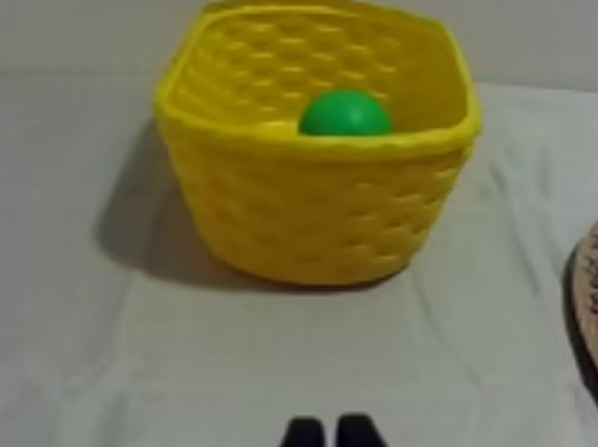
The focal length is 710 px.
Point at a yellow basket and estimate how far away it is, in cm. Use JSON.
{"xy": [316, 207], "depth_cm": 38.0}
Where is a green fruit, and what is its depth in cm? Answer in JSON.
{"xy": [345, 113], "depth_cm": 47.6}
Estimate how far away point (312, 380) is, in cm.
37.1
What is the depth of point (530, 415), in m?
0.358
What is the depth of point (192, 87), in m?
0.455
